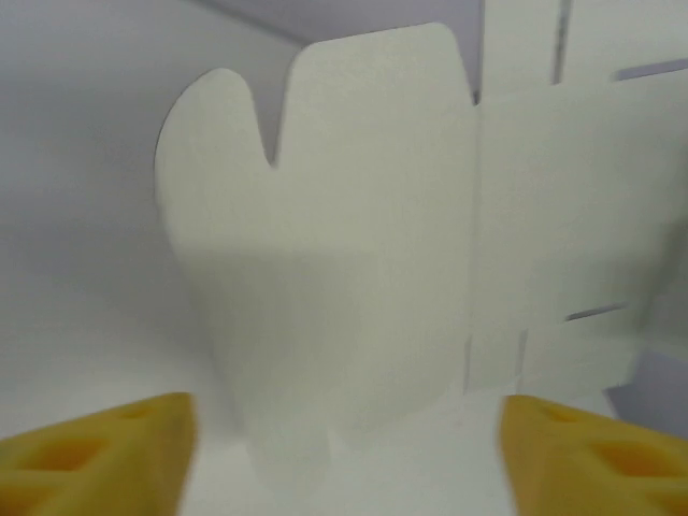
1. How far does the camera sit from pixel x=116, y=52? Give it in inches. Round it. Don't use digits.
Thirteen inches.
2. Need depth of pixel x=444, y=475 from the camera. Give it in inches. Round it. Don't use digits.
Fourteen inches.
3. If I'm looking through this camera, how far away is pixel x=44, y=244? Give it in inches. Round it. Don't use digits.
Ten inches.
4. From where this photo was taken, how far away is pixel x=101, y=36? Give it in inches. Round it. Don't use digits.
Thirteen inches.
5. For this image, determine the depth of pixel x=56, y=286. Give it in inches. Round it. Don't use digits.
Nine inches.
